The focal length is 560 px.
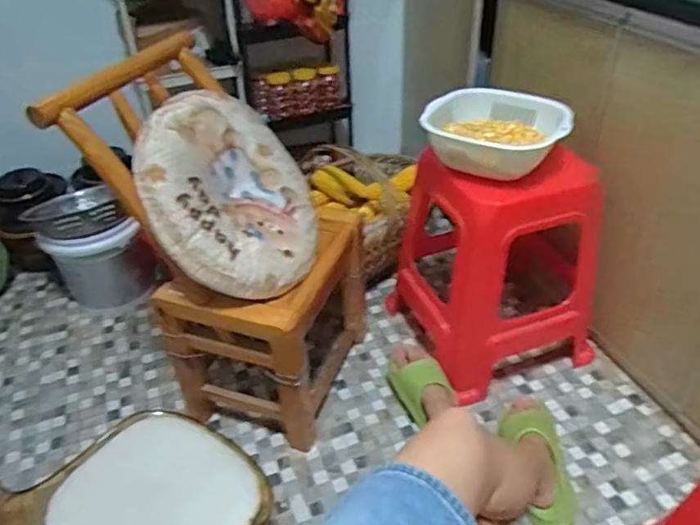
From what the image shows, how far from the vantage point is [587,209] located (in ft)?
3.652

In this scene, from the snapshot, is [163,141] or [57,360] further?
[57,360]

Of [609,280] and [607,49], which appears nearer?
[607,49]

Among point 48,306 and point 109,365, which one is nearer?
point 109,365

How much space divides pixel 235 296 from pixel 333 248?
258mm

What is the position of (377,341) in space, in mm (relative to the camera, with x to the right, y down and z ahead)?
(72, 203, 1441)

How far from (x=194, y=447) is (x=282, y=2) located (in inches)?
49.06

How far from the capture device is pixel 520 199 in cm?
106.8

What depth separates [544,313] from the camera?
1.242 m

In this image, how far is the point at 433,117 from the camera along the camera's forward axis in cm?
118.5

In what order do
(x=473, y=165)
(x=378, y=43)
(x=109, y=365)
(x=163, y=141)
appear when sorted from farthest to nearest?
(x=378, y=43), (x=109, y=365), (x=473, y=165), (x=163, y=141)

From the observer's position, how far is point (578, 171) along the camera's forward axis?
1078 mm

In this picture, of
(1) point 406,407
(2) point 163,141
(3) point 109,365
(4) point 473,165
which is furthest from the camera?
(3) point 109,365

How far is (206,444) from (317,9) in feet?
3.866

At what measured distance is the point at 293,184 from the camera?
114.6cm

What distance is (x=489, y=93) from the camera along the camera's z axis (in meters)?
1.188

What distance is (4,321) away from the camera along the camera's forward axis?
1.583 metres

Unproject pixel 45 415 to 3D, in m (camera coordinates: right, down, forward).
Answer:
(-0.695, 0.349, 1.281)

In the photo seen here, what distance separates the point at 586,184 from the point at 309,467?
2.574 feet

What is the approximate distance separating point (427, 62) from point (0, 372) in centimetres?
156.8

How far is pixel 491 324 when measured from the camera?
1.178 meters

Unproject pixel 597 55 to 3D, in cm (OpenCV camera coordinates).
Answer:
(49.7, -41.7, 113.0)

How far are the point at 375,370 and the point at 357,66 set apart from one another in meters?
0.965
